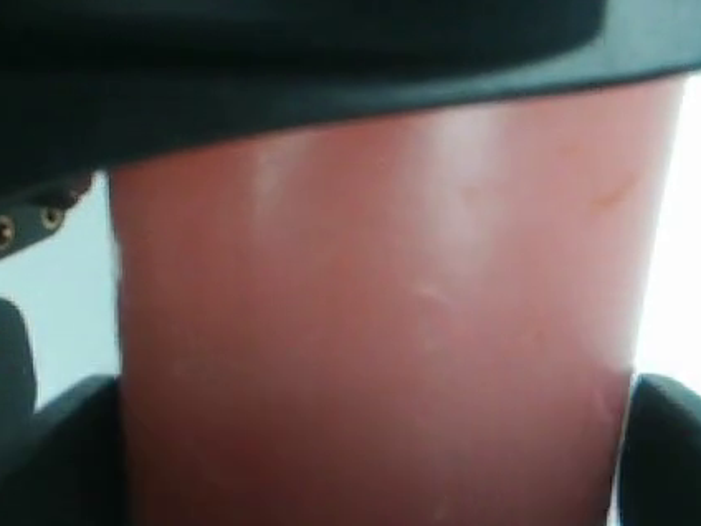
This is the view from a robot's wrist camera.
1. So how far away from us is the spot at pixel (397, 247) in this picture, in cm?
Roughly 6.8 centimeters.
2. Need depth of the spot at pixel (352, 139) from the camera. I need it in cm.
Its depth is about 6.4 centimeters.
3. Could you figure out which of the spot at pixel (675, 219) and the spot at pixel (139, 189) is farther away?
That would be the spot at pixel (675, 219).
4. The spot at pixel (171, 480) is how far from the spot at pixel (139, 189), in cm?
3.1 centimeters or so.
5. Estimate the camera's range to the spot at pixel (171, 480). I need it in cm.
I'd say 8.7 centimeters.
